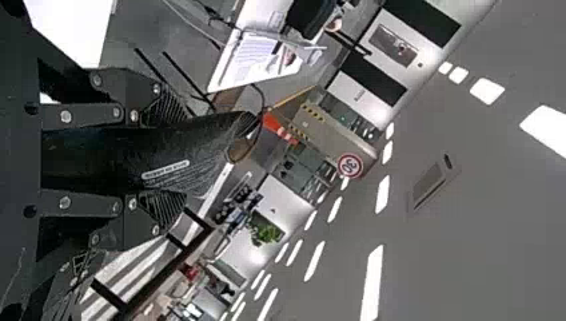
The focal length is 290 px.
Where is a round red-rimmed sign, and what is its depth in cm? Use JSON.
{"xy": [350, 163], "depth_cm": 497.2}
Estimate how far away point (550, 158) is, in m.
2.341
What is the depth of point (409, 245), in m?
3.439
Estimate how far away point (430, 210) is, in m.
3.537
